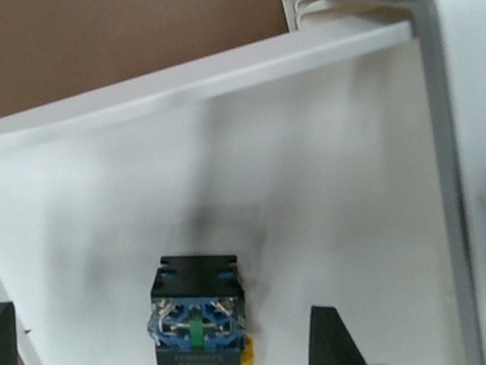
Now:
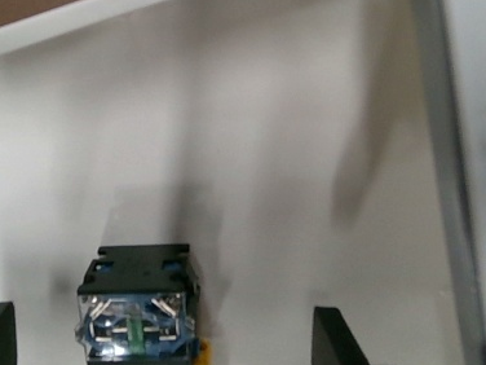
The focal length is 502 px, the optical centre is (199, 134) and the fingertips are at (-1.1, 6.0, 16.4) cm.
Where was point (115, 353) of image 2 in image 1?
[179, 345]
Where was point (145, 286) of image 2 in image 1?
[204, 291]
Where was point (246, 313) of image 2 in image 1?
[281, 313]
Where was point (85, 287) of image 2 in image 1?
[156, 291]
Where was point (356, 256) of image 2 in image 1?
[372, 267]
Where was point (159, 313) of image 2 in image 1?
[216, 313]
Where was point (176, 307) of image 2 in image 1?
[230, 308]
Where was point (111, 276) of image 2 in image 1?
[175, 282]
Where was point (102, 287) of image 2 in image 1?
[170, 292]
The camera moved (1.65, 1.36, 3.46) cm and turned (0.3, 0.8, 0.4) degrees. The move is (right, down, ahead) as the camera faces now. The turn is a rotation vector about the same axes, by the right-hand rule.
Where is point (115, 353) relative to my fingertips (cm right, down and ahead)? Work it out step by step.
Match in image 1: (179, 345)
Lens distortion: small
Corrected for the turn = (179, 345) rotated by (-0.3, -0.8, -0.4) degrees = (173, 348)
Disparity in x = 173 - 115 = 58 px
Pixels from centre = 173 - 199 = -26 px
Depth = (focal length * move right - pixels from centre * move ahead) / disparity = (502 * 1.65 - (-26) * 3.46) / 58 = (828.3 - (-89.96)) / 58 = 918.26 / 58 = 15.8 cm
Right of the camera = (x - centre x) * depth / focal length = (115 - 199) * 15.8 / 502 = -2.6 cm
Down from the camera = (y - centre y) * depth / focal length = (353 - 134) * 15.8 / 502 = 6.9 cm
Offset = (right, down, depth) - fingertips = (-2.6, 6.9, 15.8) - (-1.1, 6.0, 16.4) = (-1.5, 0.9, -0.6) cm
Is that point where the fingertips would close? yes
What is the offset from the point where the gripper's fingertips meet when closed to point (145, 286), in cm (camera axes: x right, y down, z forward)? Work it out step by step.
Match in image 1: (204, 291)
Lens distortion: small
Corrected for the turn = (204, 291) rotated by (-0.3, -0.8, -0.4) degrees = (198, 294)
Disparity in x = 198 - 145 = 53 px
Pixels from centre = 198 - 199 = -1 px
Depth = (focal length * move right - pixels from centre * move ahead) / disparity = (502 * 1.65 - (-1) * 3.46) / 53 = (828.3 - (-3.46)) / 53 = 831.76 / 53 = 15.7 cm
Right of the camera = (x - centre x) * depth / focal length = (145 - 199) * 15.7 / 502 = -1.7 cm
Down from the camera = (y - centre y) * depth / focal length = (286 - 134) * 15.7 / 502 = 4.8 cm
Offset = (right, down, depth) - fingertips = (-1.7, 4.8, 15.7) - (-1.1, 6.0, 16.4) = (-0.6, -1.2, -0.7) cm
Is that point where the fingertips would close? maybe
